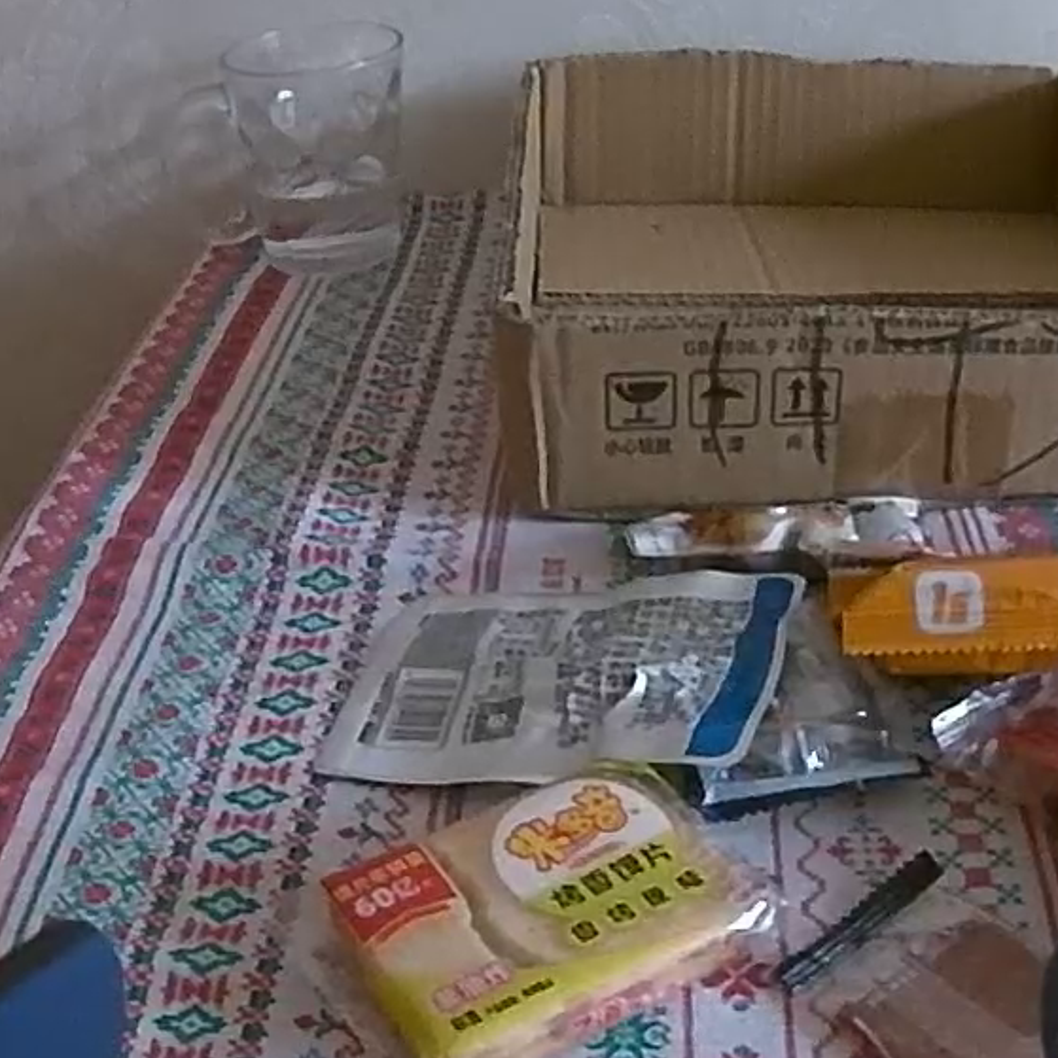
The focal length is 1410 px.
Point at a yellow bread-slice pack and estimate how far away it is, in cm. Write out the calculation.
Pixel: (511, 934)
Edges: (372, 1000), (700, 835)
Apparent size = √((700 - 372)² + (1000 - 835)²) = 367 px
Physical size ≈ 7.9 cm
Distance = focal length · physical size / apparent size = 1410 · 7.9 / 367 = 30.4 cm
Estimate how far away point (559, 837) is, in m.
0.30
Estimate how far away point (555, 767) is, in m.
0.34
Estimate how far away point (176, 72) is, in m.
0.61
